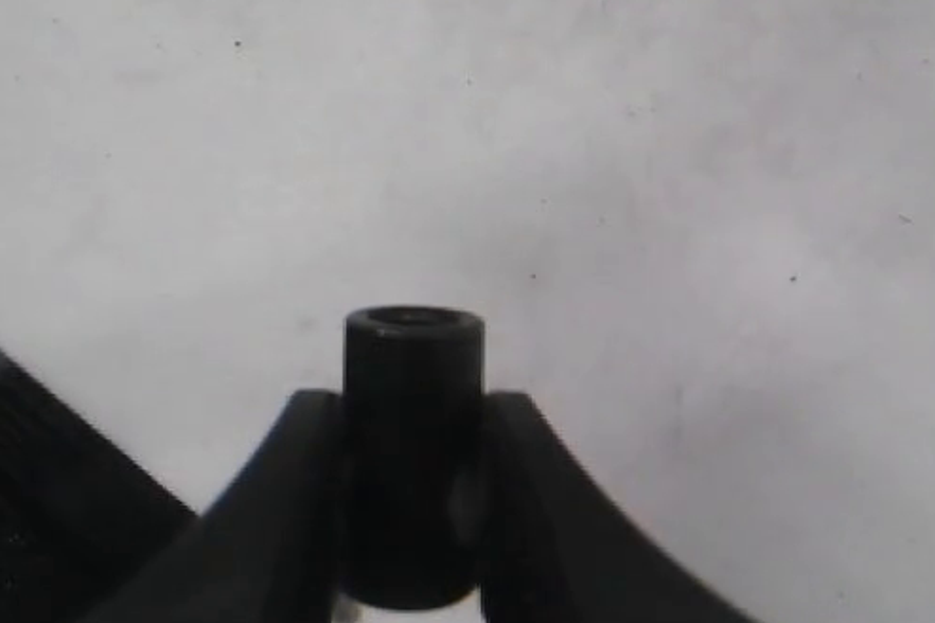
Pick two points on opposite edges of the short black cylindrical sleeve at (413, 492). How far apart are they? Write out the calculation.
Physical size ≈ 3.6 cm
Edge pixels: (413, 307), (413, 610)
Size in the image = 610 − 307 = 303 px
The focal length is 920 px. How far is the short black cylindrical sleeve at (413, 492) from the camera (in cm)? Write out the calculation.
Depth = focal length × physical size / size in the image = 920 × 3.6 / 303 = 10.9 cm
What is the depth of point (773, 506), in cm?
30.3
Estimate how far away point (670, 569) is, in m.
0.079
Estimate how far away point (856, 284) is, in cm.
30.1
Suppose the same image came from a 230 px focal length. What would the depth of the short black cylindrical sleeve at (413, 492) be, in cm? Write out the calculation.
Depth = focal length × physical size / size in the image = 230 × 3.6 / 303 = 2.7 cm
